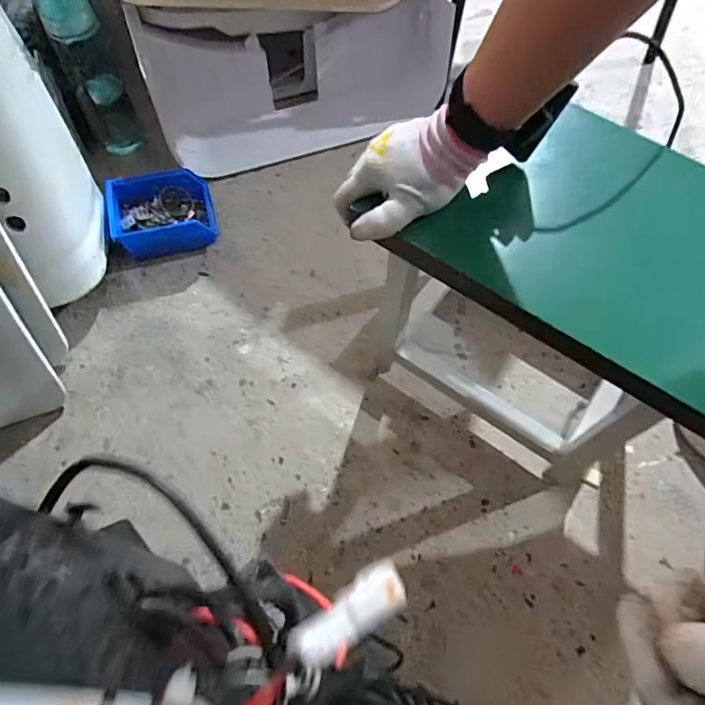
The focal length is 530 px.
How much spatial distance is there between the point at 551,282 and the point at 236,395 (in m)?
0.420

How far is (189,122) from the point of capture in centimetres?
85.1

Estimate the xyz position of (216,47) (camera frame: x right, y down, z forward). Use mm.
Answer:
(-210, -471, 811)

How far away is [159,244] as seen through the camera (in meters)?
0.753

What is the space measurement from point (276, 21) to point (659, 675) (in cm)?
93.4

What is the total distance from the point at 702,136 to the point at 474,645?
944mm

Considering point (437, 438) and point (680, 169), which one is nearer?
point (680, 169)

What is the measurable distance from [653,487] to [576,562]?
0.476 ft

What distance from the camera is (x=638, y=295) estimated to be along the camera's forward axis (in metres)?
0.467

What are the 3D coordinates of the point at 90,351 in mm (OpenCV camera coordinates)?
(-354, -1, 711)

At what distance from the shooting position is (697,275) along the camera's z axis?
470 mm

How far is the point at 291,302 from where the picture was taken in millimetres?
754

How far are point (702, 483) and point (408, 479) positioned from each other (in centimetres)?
36.8

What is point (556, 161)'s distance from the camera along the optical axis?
1.537 feet

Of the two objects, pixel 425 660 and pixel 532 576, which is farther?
pixel 532 576

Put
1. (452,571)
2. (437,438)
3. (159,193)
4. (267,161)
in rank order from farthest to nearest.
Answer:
(267,161)
(159,193)
(437,438)
(452,571)

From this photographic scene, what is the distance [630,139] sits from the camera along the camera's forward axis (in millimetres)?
492

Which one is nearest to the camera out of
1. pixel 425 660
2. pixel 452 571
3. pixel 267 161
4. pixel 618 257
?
pixel 618 257

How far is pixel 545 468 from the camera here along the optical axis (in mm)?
643

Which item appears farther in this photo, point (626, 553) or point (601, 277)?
point (626, 553)

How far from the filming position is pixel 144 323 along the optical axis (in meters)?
0.732

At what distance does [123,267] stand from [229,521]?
40.1 centimetres

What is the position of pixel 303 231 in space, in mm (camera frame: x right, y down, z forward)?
(-77, -188, 818)
